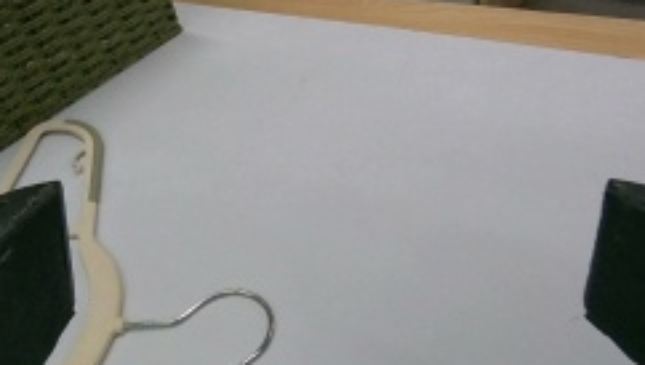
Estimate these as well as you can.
The range from the camera to the spot at [414, 323] is 0.27 m.
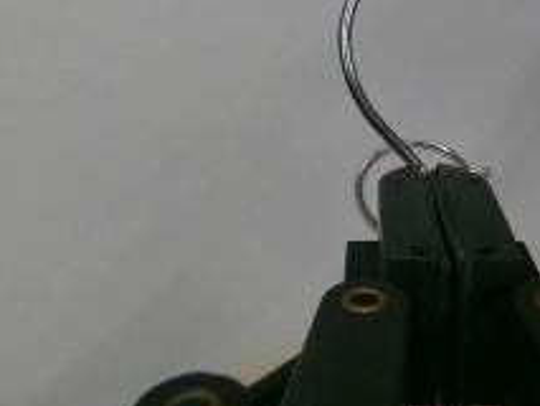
The range from the camera to the spot at [515, 265] is 0.07 m.
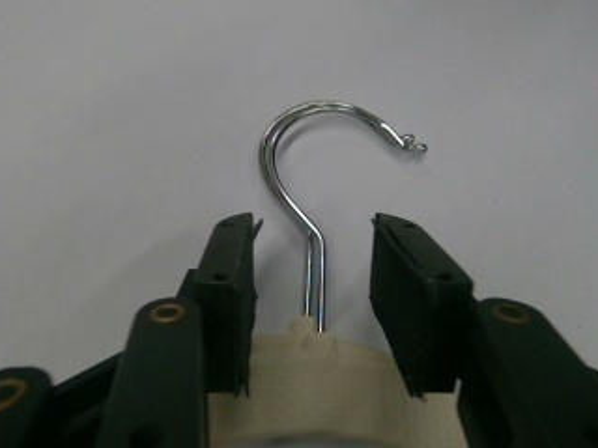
The range from the camera to the spot at [527, 329] is 0.07 m.
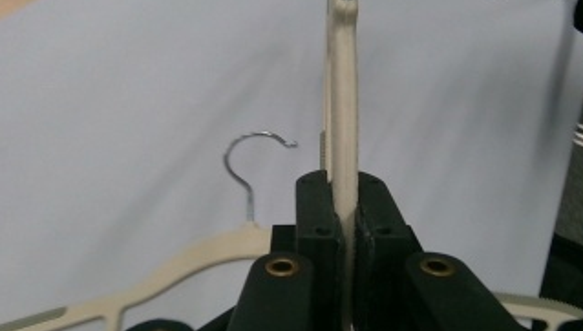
The range from the camera to the spot at [187, 130] is 0.30 m.
